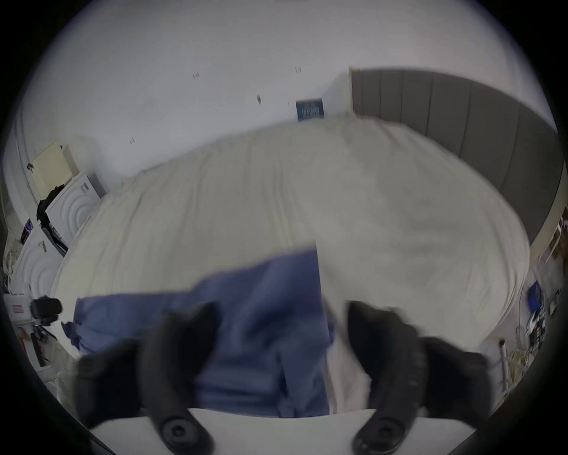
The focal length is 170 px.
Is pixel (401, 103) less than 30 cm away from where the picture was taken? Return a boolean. False
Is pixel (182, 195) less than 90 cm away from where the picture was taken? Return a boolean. True
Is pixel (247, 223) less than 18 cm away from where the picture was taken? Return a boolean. False
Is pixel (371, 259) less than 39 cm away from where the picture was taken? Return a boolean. True
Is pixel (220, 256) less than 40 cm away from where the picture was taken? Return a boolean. True
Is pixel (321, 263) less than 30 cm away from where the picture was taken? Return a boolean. True
